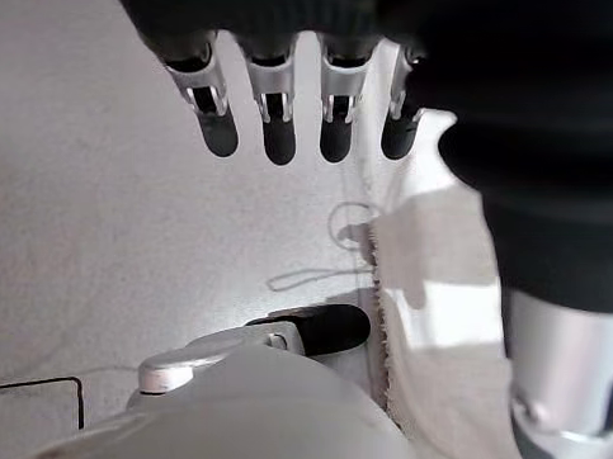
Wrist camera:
What's the distance to the point at (x=211, y=118) from the camera position? No need to be exact.
Roughly 15 centimeters.
the depth at the point at (x=80, y=121)? No need to be exact.
Roughly 69 centimeters.
Depth reading at the point at (x=118, y=245)? No need to be exact.
Roughly 62 centimeters.
What distance is the point at (x=9, y=429) from the camera at? No need to be exact.
Roughly 53 centimeters.
Estimate the distance between the camera and the point at (x=161, y=322). No need to be exact.
Roughly 58 centimeters.
Depth to the point at (x=57, y=48), please. No need to be exact.
Roughly 74 centimeters.
From this vantage point, how far off is the point at (x=24, y=232)? No need to be exact.
Roughly 63 centimeters.
